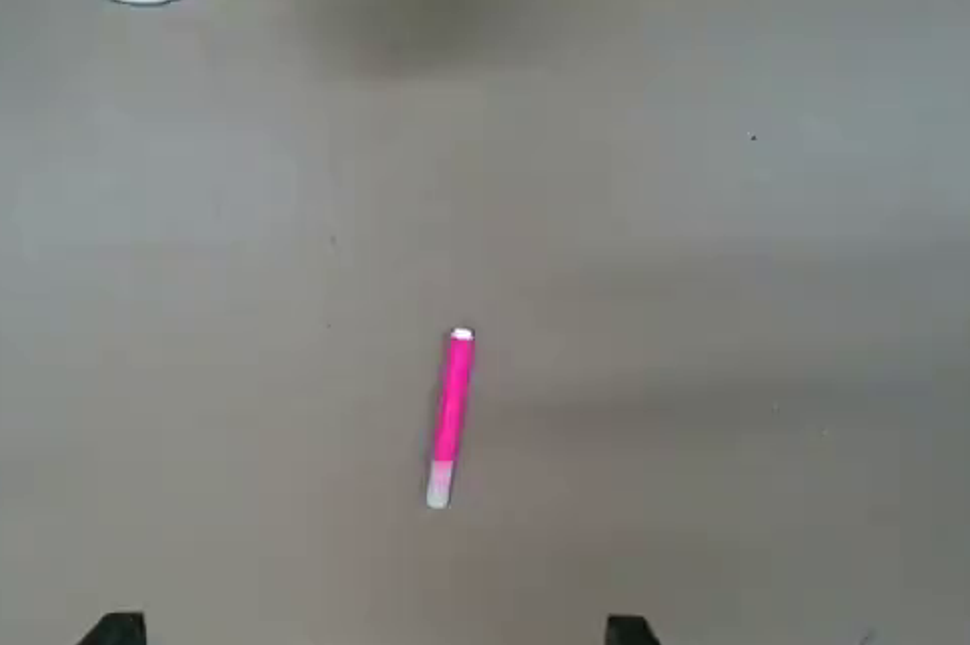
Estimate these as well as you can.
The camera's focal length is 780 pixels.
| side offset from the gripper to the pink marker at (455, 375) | 2.5 cm to the right |
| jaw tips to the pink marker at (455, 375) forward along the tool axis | 40.0 cm |
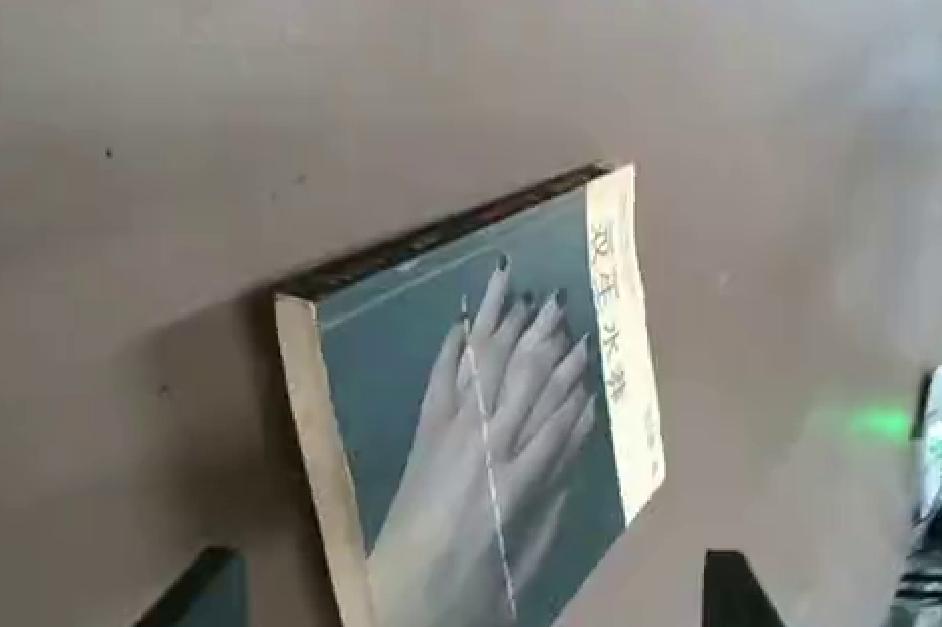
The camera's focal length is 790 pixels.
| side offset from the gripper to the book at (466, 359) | 1.1 cm to the left |
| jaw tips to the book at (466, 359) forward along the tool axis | 10.2 cm |
